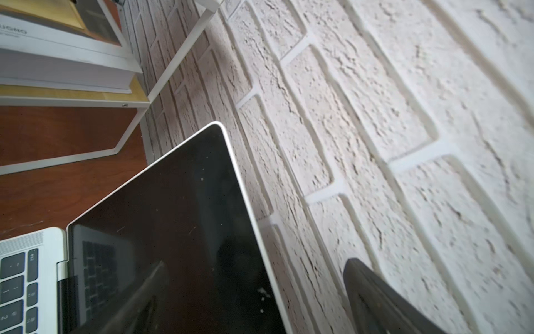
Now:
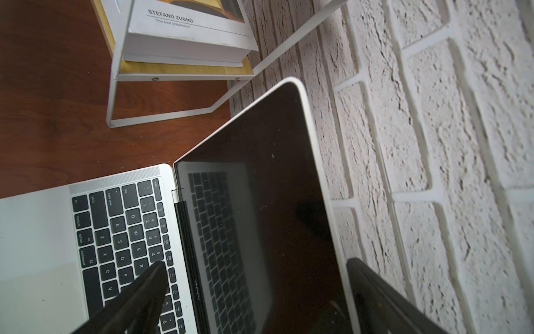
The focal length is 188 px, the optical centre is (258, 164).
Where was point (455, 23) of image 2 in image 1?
[310, 32]
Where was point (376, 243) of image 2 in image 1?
[304, 258]
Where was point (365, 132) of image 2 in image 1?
[269, 141]
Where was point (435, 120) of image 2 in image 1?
[319, 114]
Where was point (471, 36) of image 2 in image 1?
[324, 39]
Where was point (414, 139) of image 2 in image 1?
[308, 136]
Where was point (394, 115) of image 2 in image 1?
[288, 118]
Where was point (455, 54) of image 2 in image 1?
[318, 56]
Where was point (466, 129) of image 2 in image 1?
[343, 116]
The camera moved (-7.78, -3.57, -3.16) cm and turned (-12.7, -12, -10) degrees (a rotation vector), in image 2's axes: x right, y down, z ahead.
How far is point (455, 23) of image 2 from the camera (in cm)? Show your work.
Same point in image 1: (310, 32)
Lens distortion: small, but non-square pixels can throw off triangulation
Depth ≈ 20.4 cm
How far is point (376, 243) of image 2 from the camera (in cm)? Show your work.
Same point in image 1: (304, 258)
Lens distortion: small, but non-square pixels can throw off triangulation
Depth ≈ 26.6 cm
